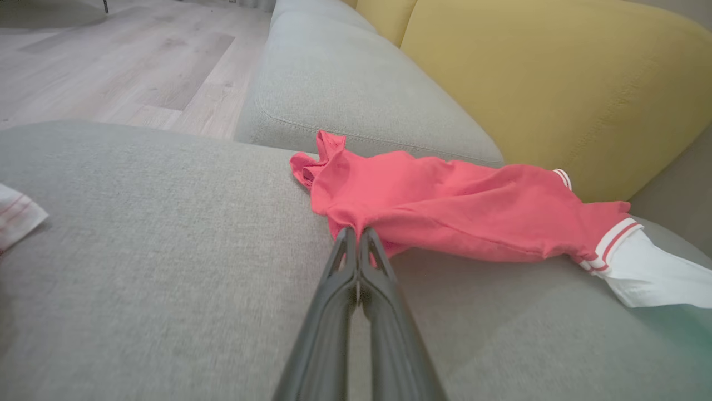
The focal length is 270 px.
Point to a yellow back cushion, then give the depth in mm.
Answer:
[555,83], 557 mm

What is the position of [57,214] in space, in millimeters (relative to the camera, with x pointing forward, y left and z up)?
(169, 197, -1)

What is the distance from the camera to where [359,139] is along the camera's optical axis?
473 millimetres

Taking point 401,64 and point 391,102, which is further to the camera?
point 401,64

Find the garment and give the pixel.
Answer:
(456, 205)

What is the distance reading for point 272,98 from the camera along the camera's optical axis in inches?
18.50

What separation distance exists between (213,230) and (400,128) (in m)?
0.407

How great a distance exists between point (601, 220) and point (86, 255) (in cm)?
45.8

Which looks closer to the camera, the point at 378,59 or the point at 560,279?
the point at 560,279

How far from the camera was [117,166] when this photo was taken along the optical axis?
0.710 ft

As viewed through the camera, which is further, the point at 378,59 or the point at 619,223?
the point at 378,59

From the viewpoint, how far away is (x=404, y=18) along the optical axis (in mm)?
1318

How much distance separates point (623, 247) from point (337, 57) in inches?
26.55

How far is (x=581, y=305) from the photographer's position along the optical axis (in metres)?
0.229

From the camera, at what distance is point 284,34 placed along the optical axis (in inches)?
31.35

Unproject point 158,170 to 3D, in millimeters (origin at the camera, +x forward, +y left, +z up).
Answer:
(225, 167, 36)

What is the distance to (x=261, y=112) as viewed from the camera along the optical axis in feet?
1.483

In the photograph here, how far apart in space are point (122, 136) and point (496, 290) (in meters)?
0.367

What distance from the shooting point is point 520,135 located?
2.042 feet
